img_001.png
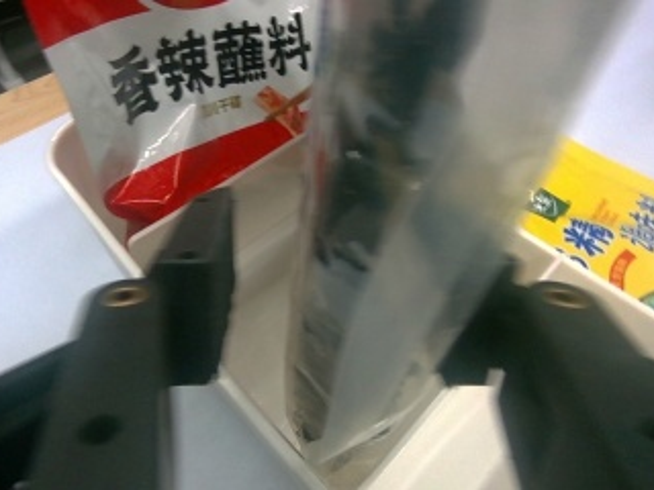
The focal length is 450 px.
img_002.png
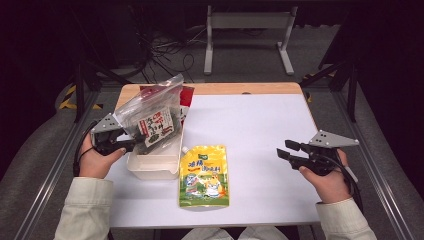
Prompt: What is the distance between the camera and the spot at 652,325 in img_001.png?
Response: 17.7 centimetres.

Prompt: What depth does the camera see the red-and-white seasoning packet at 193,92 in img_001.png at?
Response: 18.9 centimetres.

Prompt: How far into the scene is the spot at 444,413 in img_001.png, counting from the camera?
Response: 19.9 centimetres.

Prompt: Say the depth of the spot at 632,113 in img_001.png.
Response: 34.9 centimetres.

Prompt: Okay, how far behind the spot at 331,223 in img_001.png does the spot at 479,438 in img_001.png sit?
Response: 12.0 centimetres.

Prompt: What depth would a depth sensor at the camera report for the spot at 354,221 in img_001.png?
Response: 7.2 centimetres.

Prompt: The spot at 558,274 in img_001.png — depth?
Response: 19.2 centimetres.

